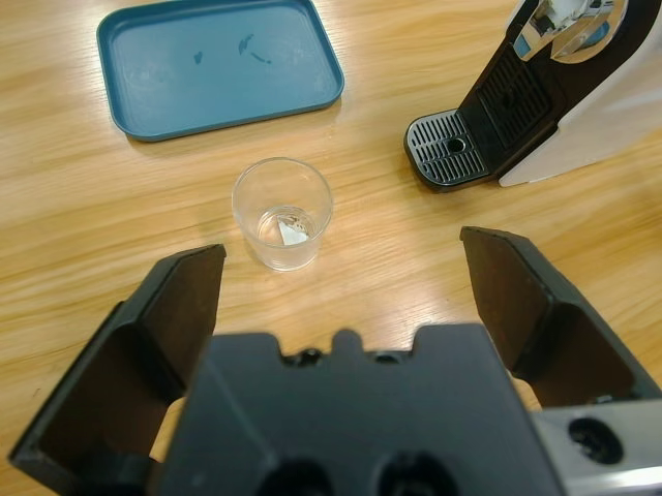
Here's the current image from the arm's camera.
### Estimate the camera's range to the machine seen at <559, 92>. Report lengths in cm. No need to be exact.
23 cm

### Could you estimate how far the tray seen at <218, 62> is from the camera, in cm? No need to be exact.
33 cm

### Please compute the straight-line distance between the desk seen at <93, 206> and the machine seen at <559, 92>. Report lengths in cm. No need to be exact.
40 cm

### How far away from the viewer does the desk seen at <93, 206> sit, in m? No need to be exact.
0.28 m

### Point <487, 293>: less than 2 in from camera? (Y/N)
N

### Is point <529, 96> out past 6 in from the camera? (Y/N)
Y

